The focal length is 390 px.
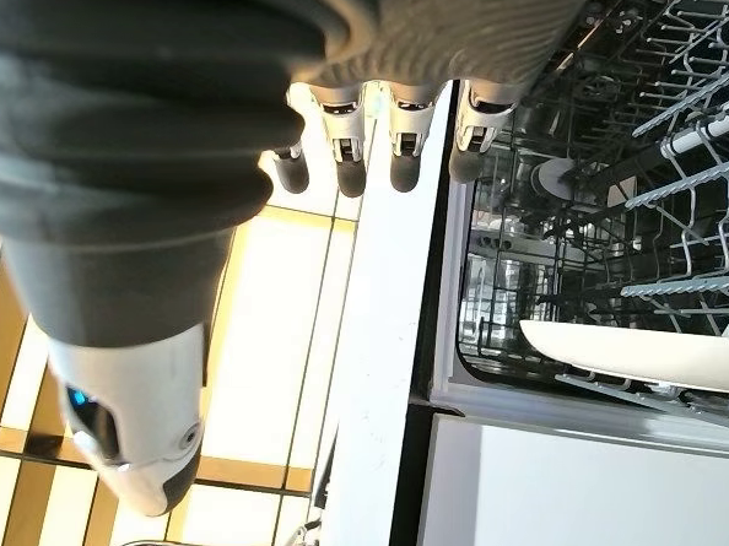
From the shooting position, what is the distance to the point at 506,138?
539mm

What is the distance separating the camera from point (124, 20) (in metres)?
0.042

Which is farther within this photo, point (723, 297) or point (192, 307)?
point (723, 297)

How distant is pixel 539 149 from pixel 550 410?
13.98 inches

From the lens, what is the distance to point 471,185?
1.164 feet

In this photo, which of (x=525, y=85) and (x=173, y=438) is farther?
(x=525, y=85)

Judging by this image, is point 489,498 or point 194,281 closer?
point 194,281

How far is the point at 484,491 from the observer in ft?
0.840

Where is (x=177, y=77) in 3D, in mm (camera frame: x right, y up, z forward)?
(-23, 23, 48)

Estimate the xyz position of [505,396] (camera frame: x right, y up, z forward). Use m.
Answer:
(0.113, -0.101, 0.312)

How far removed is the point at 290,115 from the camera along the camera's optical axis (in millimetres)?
64

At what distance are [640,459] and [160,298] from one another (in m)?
0.347

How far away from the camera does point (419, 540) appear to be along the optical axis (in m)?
0.249

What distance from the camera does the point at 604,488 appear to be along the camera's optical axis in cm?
27.2

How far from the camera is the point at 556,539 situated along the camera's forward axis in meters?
0.258

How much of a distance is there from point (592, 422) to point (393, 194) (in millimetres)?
247

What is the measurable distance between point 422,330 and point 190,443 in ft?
0.804
